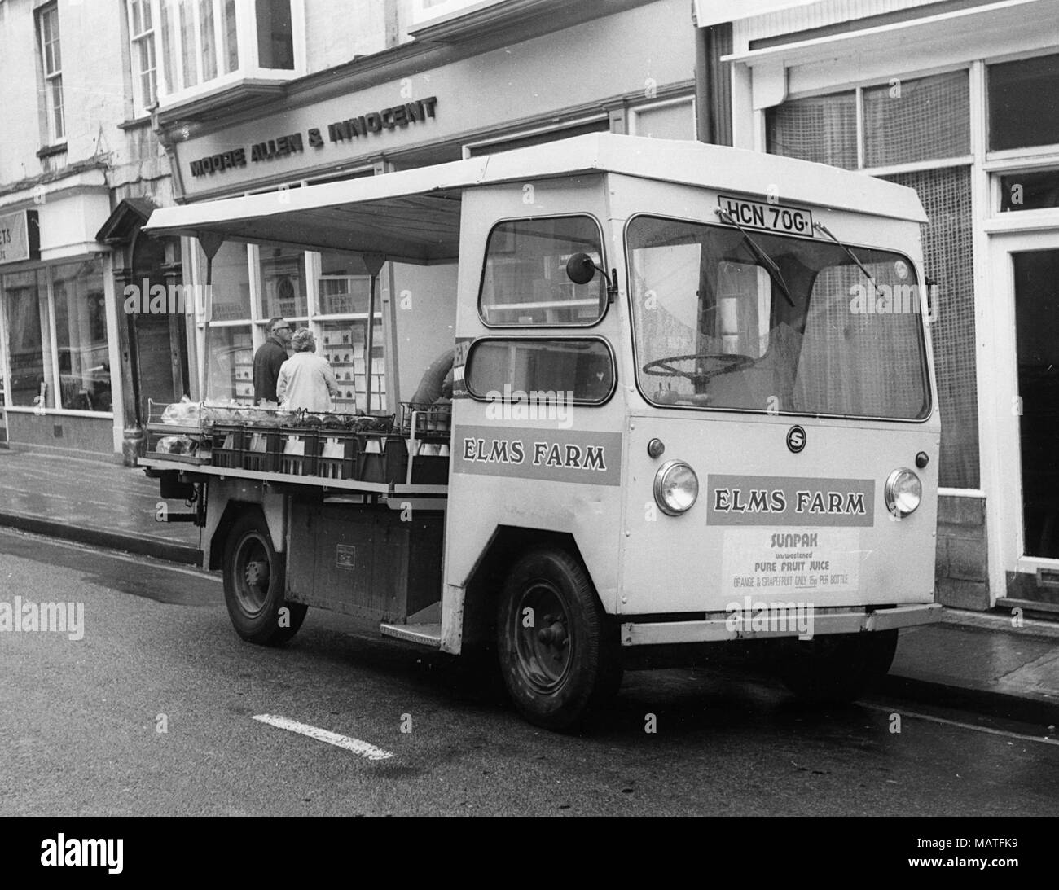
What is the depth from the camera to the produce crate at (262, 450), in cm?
819.5
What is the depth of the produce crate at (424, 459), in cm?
707.0
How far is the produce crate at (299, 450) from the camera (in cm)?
783.2
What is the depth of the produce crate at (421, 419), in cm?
709.4
